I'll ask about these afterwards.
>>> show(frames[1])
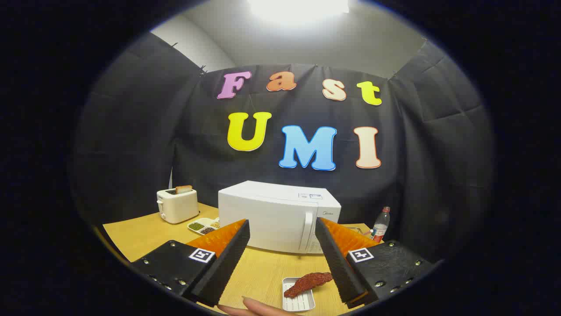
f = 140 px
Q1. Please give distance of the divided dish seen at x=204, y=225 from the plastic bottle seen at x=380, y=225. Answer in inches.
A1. 28.9 in

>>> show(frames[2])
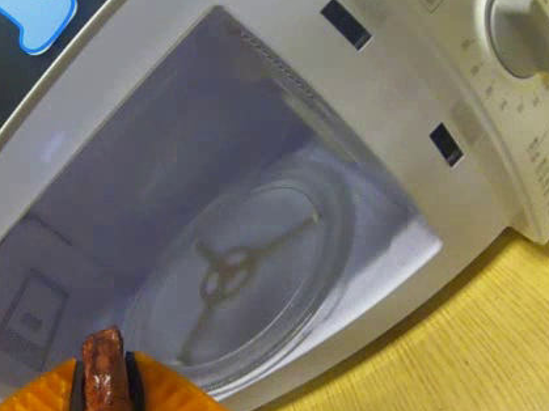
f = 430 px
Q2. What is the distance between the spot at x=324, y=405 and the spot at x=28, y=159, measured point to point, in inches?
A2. 9.4 in

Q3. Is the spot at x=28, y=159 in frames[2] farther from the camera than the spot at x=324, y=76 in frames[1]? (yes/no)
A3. No

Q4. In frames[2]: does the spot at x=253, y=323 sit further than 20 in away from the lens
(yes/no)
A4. No

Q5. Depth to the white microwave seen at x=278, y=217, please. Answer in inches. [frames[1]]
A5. 15.8 in

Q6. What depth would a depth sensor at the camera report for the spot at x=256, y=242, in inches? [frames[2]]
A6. 13.9 in

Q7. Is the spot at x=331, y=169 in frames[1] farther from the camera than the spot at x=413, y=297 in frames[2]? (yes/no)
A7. Yes

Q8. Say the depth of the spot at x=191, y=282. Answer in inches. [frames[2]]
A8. 14.7 in

